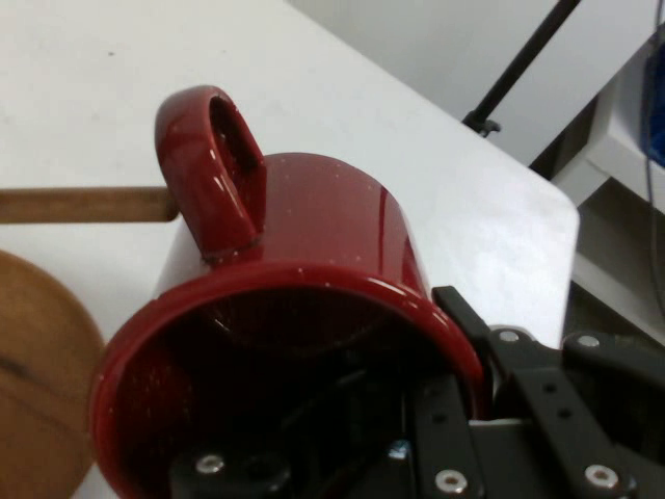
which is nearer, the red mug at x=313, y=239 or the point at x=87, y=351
The red mug at x=313, y=239

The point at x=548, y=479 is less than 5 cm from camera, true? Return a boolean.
False

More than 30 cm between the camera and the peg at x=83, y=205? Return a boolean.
False

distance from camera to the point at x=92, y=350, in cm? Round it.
About 27 cm

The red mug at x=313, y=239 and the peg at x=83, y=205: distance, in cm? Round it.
About 6 cm

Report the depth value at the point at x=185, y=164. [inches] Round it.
About 5 in

